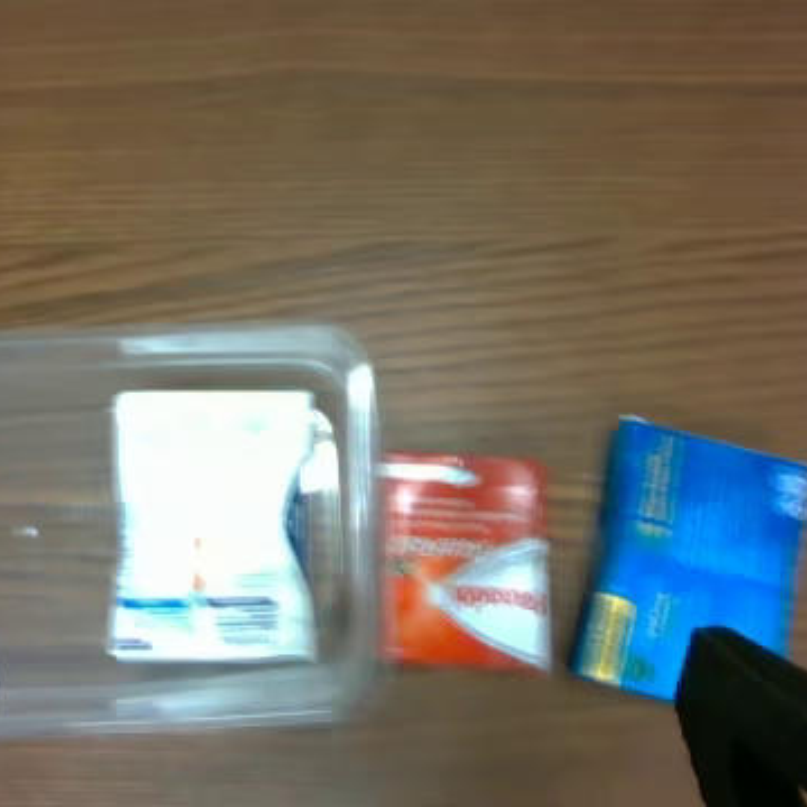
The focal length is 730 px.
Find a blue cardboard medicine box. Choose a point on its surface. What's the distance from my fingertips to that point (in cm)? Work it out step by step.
Where the fingertips would meet: pixel (323, 667), depth ≈ 9.5 cm
Blue cardboard medicine box: pixel (702, 501), depth ≈ 31.1 cm
Ahead = object depth − fingertip depth = 31.1 − 9.5 = 21.6 cm
Right of the fingertips ≈ 16.2 cm
Down from the fingertips ≈ 0.8 cm
Total distance = √(ahead² + right² + down²) = √(21.6² + 16.2² + 0.8²) = 27.0 cm
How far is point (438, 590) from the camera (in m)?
0.304
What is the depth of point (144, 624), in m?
0.290
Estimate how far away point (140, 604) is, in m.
0.291
